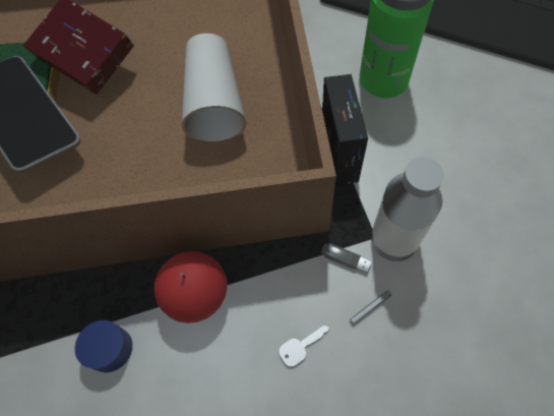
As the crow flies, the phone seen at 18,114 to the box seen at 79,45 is 0.097m.
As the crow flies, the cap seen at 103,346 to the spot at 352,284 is 0.231m.
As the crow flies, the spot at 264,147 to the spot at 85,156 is 0.193m.
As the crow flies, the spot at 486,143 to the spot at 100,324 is 0.440m.
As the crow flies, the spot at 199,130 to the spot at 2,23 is 0.308m.
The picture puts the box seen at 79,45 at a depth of 0.552m.
